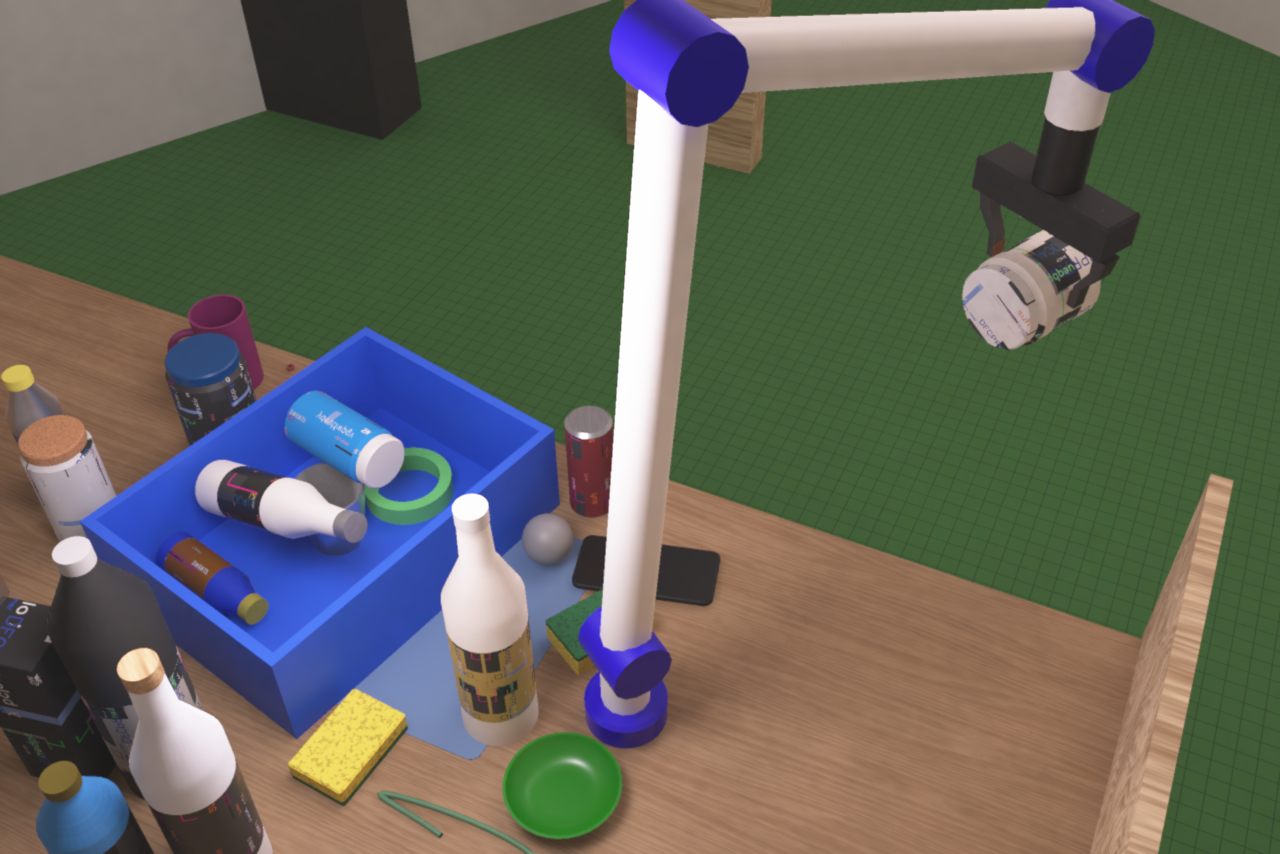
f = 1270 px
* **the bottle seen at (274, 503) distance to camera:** 1.30 meters
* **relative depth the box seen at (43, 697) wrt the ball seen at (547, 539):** -0.27 meters
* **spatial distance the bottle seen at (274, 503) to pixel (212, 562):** 0.12 meters
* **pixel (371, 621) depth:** 1.27 meters
